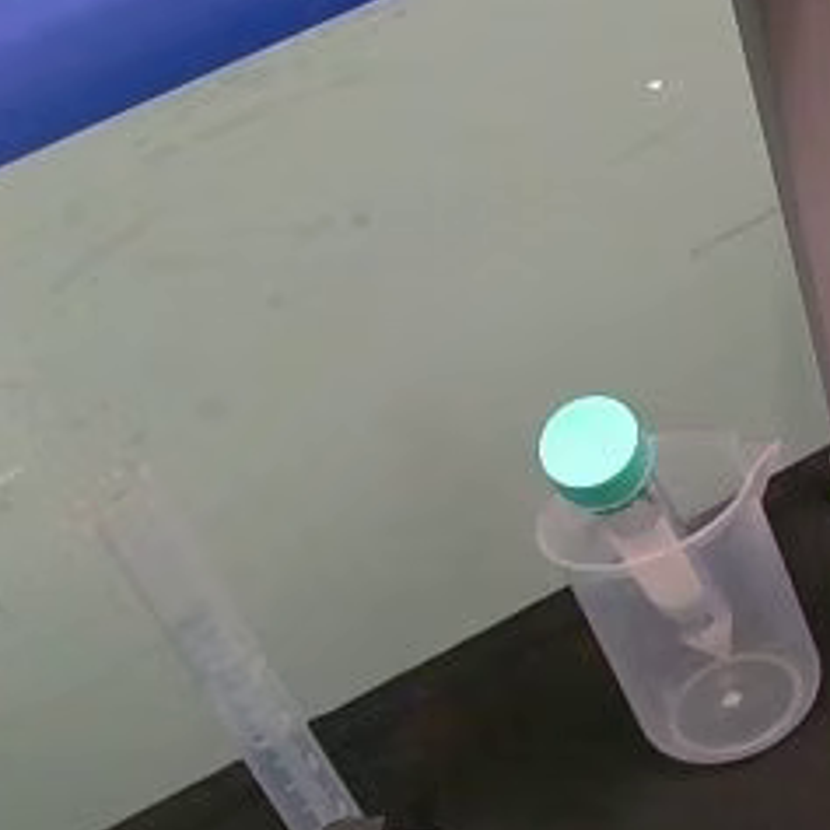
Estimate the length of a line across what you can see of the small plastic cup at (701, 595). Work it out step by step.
True size ≈ 4.8 cm
Endpoints: (585, 619), (791, 577)
Size in the image = √((791 - 585)² + (619 - 577)²) = 210 px
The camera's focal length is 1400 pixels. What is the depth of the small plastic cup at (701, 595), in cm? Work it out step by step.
Depth = focal length × true size / size in the image = 1400 × 4.8 / 210 = 32.0 cm
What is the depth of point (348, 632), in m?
0.728
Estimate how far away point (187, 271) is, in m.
0.642
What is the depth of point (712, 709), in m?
0.333
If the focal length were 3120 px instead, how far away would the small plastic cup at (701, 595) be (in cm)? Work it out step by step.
Depth = focal length × true size / size in the image = 3120 × 4.8 / 210 = 71.3 cm
